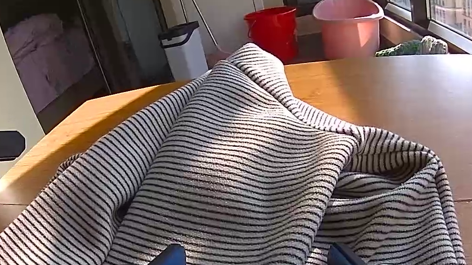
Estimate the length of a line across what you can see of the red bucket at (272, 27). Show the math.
True span ≈ 29.9 cm
Edge pixels: (248, 36), (296, 34)
Span in the image = √((296 − 248)² + (36 − 34)²) = 48 px
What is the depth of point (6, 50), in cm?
66.9
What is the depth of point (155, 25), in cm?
220.8
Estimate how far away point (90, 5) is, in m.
1.32
